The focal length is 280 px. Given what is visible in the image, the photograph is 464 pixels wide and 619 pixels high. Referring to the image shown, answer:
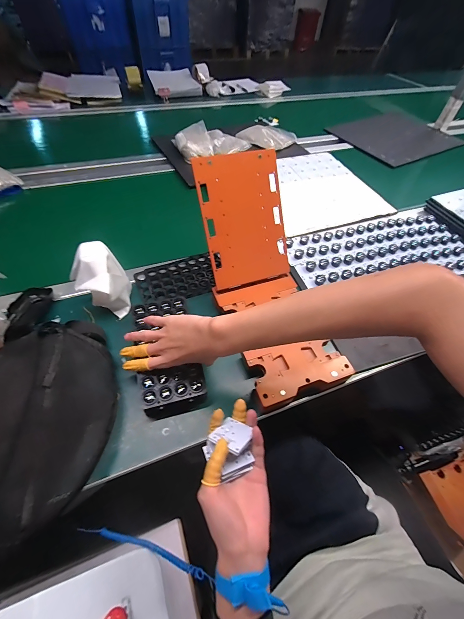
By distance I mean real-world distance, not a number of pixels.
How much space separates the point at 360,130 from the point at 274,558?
1.558 meters

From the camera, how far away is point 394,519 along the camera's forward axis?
48.3cm

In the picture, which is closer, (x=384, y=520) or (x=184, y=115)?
(x=384, y=520)

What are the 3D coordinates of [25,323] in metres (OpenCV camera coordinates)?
(-0.369, 0.025, 0.491)

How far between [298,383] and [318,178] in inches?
27.30

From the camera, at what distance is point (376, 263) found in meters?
0.656

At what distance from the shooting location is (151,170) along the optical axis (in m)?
0.872

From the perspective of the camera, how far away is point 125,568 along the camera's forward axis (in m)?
0.395

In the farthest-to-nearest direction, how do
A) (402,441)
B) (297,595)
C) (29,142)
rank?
(29,142) → (402,441) → (297,595)

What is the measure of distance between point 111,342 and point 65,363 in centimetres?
8.1

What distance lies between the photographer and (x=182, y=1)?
1.795 meters

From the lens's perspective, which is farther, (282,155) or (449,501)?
(282,155)

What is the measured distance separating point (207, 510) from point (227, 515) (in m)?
0.022

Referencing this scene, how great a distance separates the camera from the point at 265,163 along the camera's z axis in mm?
504

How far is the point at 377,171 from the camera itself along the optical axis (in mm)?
1222

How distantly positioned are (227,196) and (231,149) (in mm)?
573

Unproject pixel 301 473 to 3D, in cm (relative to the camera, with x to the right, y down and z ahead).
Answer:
(12.8, 30.0, 51.1)

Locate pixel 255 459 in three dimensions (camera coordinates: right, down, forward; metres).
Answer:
(0.029, 0.186, 0.346)

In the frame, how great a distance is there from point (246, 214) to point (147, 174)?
51.0 cm

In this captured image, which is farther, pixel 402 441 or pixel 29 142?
pixel 29 142

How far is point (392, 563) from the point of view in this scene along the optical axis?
0.418 m

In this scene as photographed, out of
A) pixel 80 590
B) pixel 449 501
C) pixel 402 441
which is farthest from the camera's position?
pixel 402 441

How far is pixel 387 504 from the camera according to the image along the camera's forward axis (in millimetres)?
492
